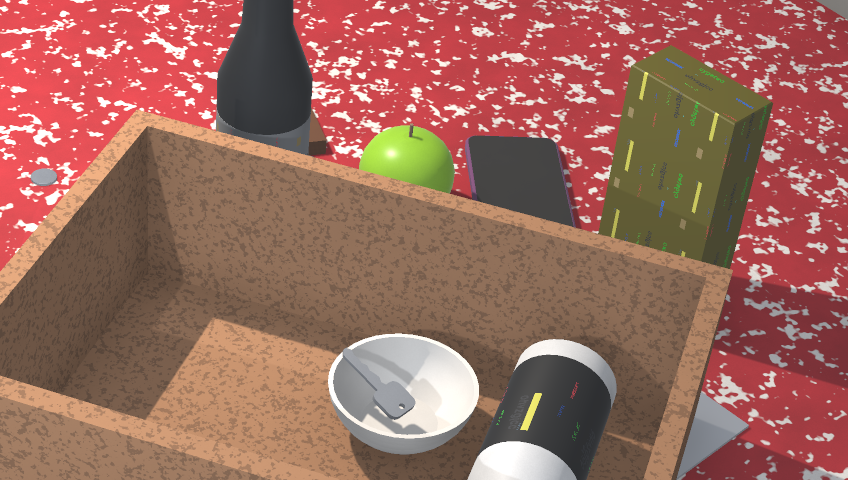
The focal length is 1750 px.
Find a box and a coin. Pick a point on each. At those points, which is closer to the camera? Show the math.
Box: at (684, 158), depth ≈ 108.9 cm
Coin: at (44, 177), depth ≈ 122.4 cm
Compare the depths: 108.9 < 122.4
Closer: box
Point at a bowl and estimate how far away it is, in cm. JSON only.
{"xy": [423, 379], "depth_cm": 107.6}
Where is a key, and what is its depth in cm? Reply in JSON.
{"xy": [384, 392], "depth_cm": 104.1}
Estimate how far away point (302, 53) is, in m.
1.087
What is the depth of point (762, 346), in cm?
115.7
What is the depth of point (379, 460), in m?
1.036
